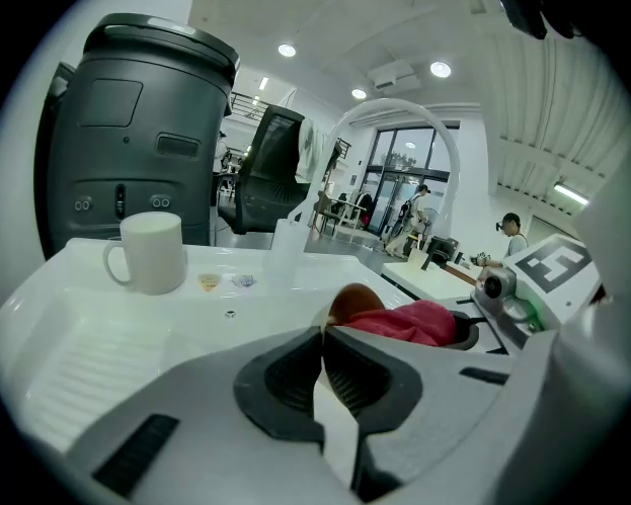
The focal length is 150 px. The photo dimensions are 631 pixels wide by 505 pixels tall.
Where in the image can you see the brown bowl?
(351,298)

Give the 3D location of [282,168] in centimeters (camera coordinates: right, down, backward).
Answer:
(-17.2, -43.0, -71.8)

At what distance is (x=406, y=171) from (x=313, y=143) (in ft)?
17.641

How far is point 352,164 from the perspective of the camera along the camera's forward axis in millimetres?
5615

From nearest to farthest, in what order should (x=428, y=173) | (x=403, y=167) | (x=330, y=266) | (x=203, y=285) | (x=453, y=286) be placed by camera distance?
(x=203, y=285), (x=330, y=266), (x=453, y=286), (x=428, y=173), (x=403, y=167)

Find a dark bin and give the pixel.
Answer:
(135, 137)

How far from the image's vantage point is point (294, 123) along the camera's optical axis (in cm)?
55.7

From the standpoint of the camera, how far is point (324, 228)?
11.622 feet

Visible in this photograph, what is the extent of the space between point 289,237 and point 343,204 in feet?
12.384

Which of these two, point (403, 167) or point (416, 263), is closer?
point (416, 263)

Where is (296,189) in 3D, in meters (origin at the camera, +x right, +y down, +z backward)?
(-0.113, -0.368, -0.855)

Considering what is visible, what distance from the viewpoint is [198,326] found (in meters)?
0.190

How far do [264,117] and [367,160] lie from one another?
6100mm

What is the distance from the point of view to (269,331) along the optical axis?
0.843 feet

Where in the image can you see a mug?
(149,253)

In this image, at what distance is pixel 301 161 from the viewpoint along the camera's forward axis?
0.640m

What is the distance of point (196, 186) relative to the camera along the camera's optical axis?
0.389 metres

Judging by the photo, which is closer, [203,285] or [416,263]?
[203,285]

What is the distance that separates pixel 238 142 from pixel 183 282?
227.96 inches

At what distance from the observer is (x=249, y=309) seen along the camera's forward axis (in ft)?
0.756
